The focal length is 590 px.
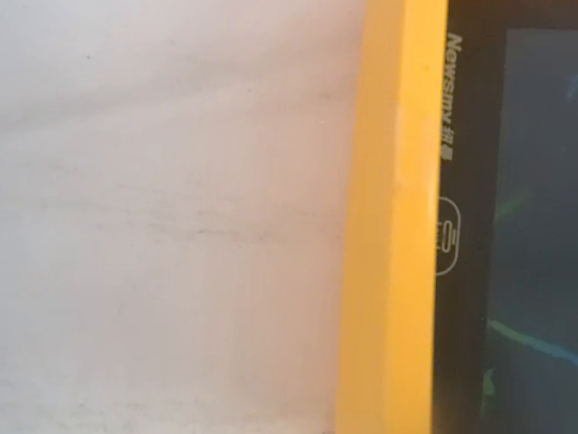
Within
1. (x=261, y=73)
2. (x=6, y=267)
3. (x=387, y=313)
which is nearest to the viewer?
(x=387, y=313)

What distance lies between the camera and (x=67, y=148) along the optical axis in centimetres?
15.1

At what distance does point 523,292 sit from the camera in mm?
140

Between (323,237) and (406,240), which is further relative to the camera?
(323,237)

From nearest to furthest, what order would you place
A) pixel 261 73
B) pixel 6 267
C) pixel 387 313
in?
pixel 387 313 → pixel 6 267 → pixel 261 73

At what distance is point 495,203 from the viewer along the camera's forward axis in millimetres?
145

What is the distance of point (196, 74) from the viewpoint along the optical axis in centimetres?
16.1

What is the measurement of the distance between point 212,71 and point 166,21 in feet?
0.052

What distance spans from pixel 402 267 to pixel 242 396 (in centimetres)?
7.9

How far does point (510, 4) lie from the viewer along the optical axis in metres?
0.154

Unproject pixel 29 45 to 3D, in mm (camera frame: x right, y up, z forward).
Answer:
(-58, 37, 152)

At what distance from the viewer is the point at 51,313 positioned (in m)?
0.145

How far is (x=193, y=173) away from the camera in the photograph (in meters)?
0.157

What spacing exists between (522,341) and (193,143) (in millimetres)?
96

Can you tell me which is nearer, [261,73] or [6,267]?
[6,267]

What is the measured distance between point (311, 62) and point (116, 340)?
0.278 ft

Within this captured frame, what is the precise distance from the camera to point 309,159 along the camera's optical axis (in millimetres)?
164

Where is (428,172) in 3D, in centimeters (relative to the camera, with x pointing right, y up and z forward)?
(2.2, 0.7, 9.0)

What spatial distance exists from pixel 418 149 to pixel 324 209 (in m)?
0.074

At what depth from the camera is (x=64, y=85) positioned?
15.2cm

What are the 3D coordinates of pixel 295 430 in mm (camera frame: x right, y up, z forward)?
(3, -52, 153)

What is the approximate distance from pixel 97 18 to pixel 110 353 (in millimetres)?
76
